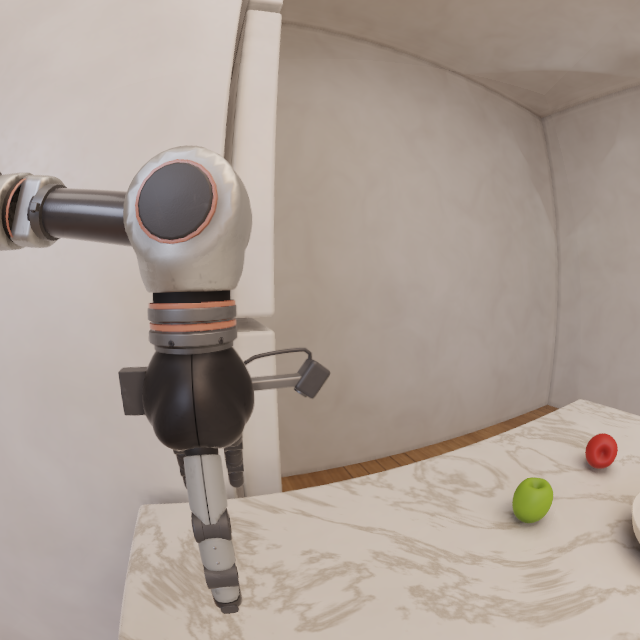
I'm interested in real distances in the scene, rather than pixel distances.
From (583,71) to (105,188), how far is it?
12.856 feet

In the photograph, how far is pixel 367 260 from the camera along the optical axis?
2348 millimetres

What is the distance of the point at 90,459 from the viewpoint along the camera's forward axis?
0.55 metres

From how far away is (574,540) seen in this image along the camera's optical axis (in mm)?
379

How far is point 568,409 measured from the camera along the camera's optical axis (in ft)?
3.18

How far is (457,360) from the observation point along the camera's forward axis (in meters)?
2.73

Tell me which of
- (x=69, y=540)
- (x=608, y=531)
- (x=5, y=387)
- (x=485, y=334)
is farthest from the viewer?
(x=485, y=334)

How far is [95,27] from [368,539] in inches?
49.24

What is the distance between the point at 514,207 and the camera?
2.85 m

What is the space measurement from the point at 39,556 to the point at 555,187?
490.0 cm

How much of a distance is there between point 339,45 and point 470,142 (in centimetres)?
148.0

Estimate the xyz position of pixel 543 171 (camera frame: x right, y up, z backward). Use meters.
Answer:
(2.619, 1.740, -3.017)

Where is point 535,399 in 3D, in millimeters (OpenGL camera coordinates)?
(2510, -926, -3241)

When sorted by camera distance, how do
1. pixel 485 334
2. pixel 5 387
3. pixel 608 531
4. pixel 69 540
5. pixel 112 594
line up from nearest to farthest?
pixel 608 531 → pixel 5 387 → pixel 69 540 → pixel 112 594 → pixel 485 334

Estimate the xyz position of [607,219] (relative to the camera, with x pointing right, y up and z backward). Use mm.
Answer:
(3026, 1058, -2467)

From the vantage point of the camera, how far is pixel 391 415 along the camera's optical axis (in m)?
2.55

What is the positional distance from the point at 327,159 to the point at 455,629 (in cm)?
245.4

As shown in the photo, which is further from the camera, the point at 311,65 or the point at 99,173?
the point at 311,65

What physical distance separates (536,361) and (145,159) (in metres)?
3.89

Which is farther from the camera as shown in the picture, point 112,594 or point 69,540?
point 112,594

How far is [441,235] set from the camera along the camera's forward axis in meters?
2.55

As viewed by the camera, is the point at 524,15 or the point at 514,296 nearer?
the point at 524,15

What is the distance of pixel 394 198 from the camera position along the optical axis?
2378mm
